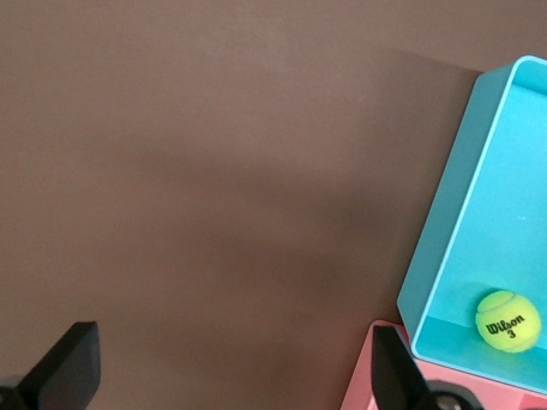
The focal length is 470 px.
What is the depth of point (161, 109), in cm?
53.8
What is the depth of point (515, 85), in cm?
53.0
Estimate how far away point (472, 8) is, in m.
0.519
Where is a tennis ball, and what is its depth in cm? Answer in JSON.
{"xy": [509, 321], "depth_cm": 52.4}
